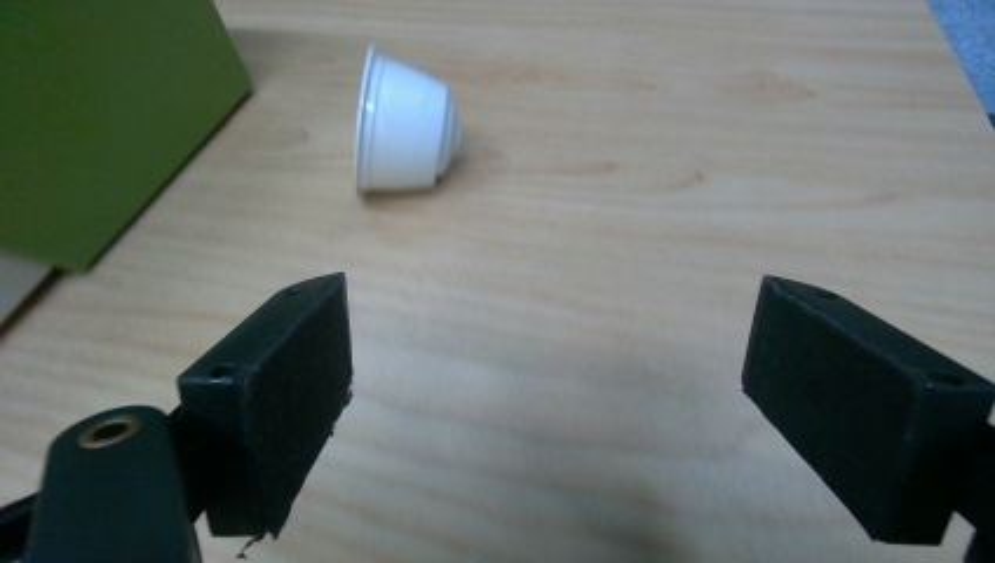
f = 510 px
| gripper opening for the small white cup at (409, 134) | 34 mm. |
